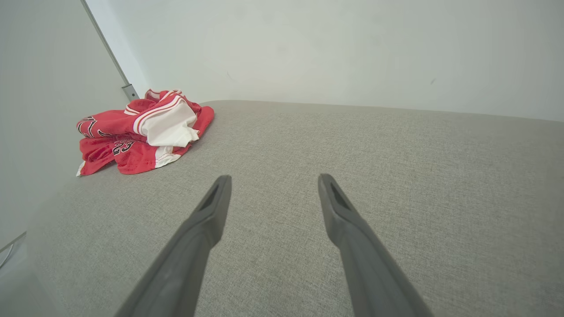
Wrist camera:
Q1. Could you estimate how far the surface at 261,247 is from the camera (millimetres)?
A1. 199

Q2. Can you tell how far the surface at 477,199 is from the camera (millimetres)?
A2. 188

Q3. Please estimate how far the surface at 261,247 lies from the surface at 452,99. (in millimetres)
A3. 517

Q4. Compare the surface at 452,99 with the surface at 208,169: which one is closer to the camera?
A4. surface at 208,169

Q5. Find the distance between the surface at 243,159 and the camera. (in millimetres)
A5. 305

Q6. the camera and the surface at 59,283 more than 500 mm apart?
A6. No.

